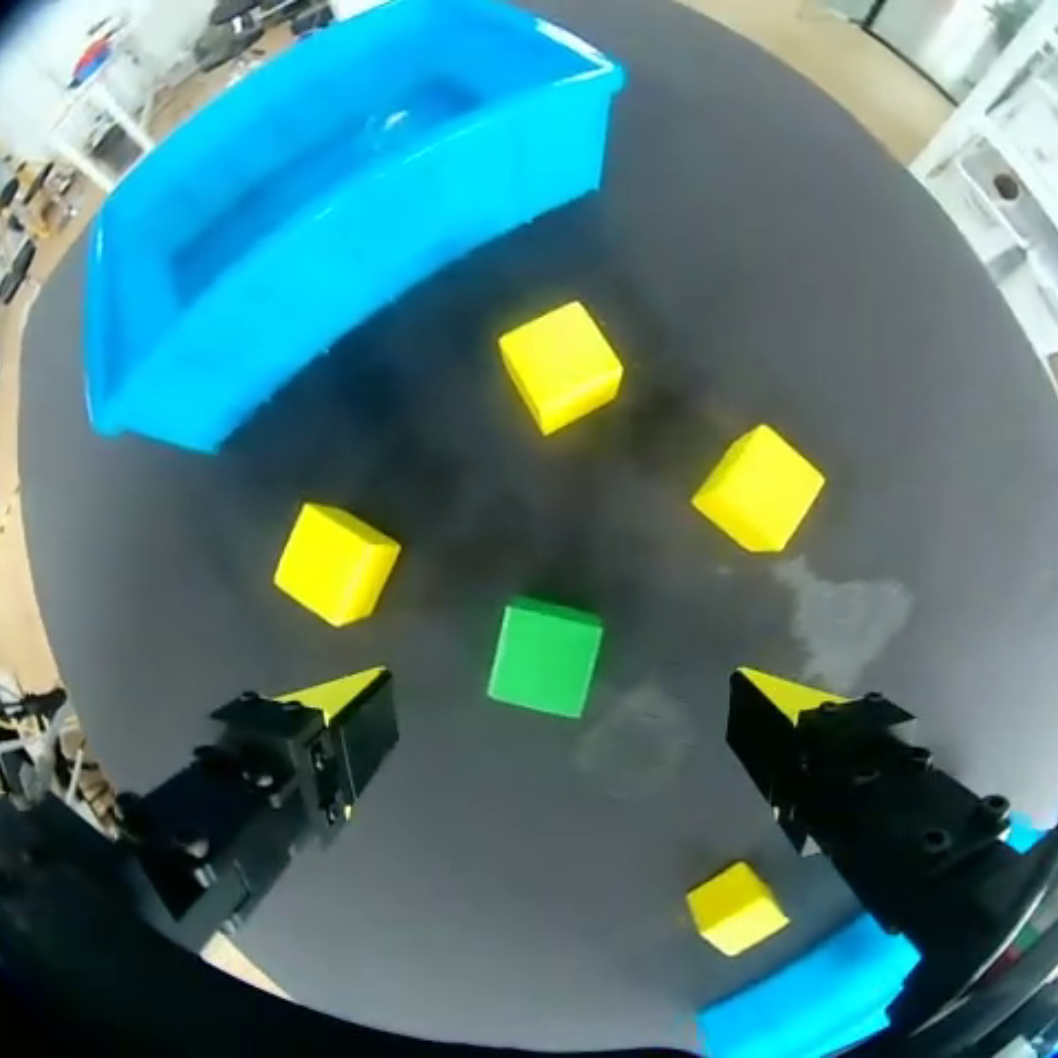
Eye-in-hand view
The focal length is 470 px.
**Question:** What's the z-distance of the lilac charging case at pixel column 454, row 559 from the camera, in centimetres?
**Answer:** Not in view

**Question:** Would you mind estimating how wide the small green cube at pixel column 545, row 655 is, in centimetres?
**Answer:** Approximately 2.9 cm

